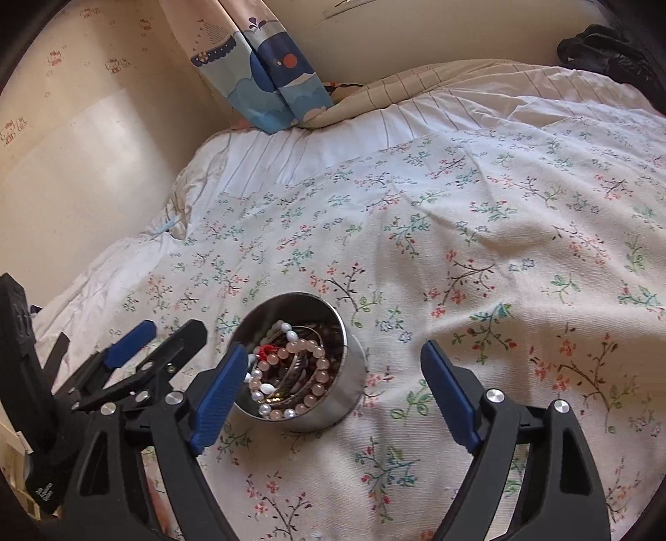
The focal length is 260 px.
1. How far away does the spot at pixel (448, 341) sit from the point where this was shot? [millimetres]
149 millimetres
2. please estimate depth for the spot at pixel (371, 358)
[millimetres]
185 millimetres
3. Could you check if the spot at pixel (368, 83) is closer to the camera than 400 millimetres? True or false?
False
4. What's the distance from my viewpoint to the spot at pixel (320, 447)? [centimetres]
14.9 centimetres
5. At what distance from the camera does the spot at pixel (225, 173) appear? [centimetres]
61.1 centimetres
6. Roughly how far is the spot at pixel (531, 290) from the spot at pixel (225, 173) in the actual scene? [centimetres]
70.6 centimetres
